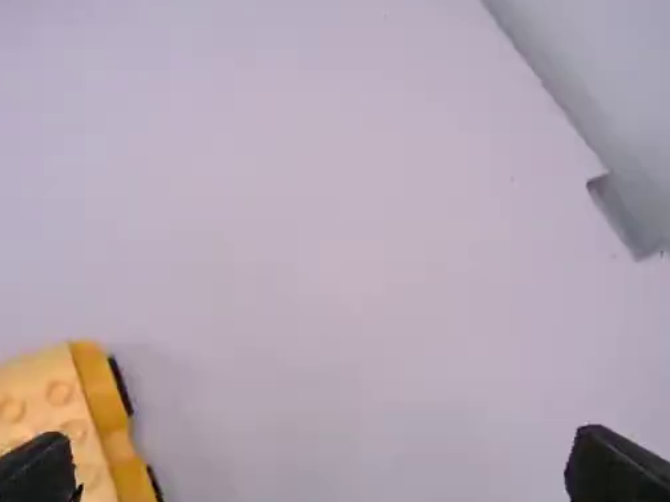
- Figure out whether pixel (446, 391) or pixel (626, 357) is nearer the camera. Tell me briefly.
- In the depth comparison of pixel (626, 357) and pixel (446, 391), the closer one is pixel (446, 391).
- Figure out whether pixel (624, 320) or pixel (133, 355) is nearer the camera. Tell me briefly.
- In the depth comparison of pixel (133, 355) and pixel (624, 320), the closer one is pixel (133, 355).
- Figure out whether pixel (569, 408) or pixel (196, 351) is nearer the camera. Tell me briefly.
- In the depth comparison of pixel (196, 351) and pixel (569, 408), the closer one is pixel (196, 351).
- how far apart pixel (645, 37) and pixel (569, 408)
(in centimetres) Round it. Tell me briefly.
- Straight-line distance, pixel (645, 37) to pixel (569, 408): 26 cm.
